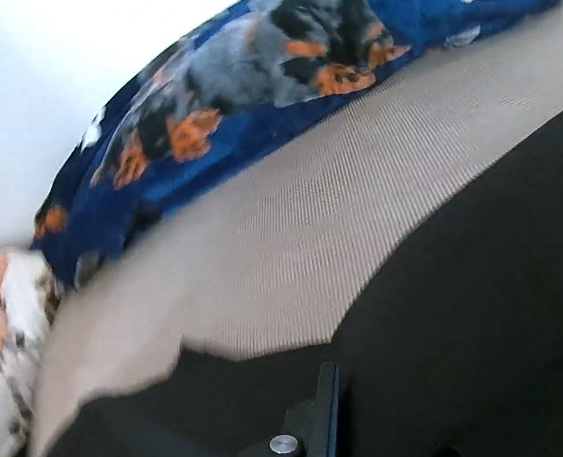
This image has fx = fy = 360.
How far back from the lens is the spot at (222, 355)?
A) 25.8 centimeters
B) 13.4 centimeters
A
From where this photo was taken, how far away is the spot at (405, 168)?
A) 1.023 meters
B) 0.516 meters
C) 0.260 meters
C
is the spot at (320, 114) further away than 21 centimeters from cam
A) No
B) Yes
B
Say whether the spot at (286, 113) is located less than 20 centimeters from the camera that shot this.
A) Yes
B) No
B
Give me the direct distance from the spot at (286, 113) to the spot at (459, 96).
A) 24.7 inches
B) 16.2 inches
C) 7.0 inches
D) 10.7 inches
C
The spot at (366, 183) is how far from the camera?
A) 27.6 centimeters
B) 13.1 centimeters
A
